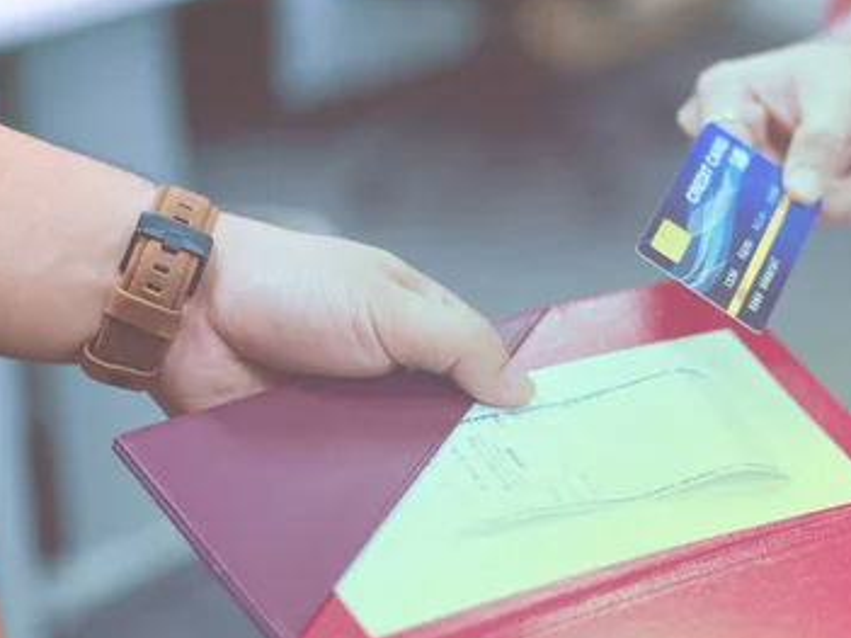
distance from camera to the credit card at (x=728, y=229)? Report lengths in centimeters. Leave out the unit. 79.9
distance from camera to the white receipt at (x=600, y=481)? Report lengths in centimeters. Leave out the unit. 74.2
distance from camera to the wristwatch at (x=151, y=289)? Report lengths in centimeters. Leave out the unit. 78.8
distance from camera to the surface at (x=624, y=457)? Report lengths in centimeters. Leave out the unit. 75.3
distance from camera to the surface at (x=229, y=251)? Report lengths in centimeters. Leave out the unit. 81.0
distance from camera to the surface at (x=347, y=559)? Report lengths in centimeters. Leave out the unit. 69.8
